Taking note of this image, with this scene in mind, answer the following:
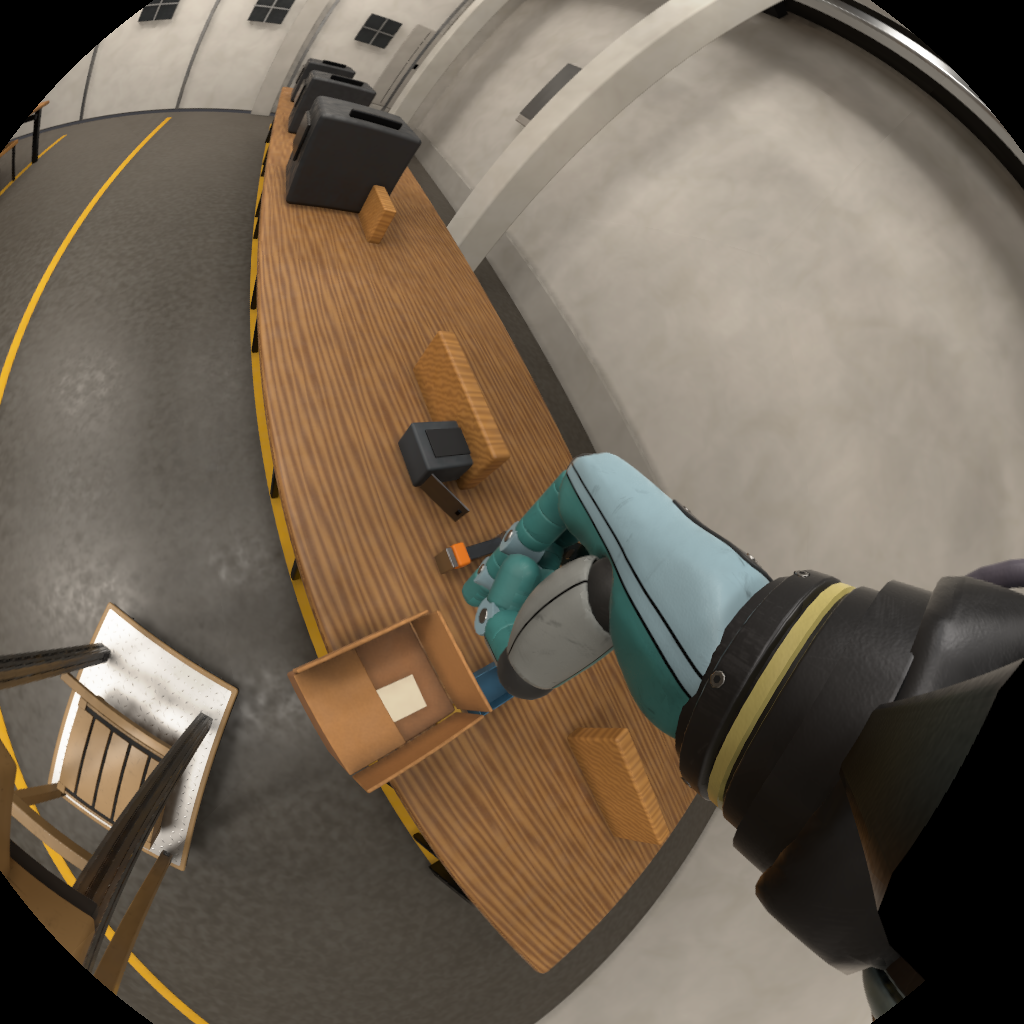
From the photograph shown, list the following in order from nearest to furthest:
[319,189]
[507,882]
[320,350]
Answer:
[507,882] → [320,350] → [319,189]

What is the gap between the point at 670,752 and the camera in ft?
3.720

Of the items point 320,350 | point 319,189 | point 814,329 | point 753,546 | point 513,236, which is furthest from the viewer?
point 513,236

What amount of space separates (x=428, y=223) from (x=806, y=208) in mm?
2452

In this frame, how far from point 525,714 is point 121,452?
1842 millimetres

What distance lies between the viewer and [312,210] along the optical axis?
1.114 meters

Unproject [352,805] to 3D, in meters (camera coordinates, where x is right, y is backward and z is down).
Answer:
(-0.616, -1.052, 1.133)

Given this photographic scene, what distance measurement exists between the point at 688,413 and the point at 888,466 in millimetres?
1471

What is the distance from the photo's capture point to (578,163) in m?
2.398

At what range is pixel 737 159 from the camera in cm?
151.1

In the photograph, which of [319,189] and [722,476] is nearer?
[319,189]

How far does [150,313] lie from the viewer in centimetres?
114.0

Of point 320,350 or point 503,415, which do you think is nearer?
point 320,350

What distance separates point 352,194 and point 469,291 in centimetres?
75.3

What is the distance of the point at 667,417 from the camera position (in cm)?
254.2

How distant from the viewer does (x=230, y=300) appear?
1.487 metres

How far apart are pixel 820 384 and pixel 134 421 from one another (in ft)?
12.002

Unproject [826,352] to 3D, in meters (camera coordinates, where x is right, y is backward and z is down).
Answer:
(1.953, -1.613, -0.990)

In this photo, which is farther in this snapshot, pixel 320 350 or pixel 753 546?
pixel 753 546

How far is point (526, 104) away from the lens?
2.482m

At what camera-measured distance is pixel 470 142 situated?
125.34 inches

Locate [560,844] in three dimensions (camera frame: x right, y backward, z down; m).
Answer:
(0.134, -0.748, 0.917)

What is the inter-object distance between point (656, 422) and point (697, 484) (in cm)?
55.1
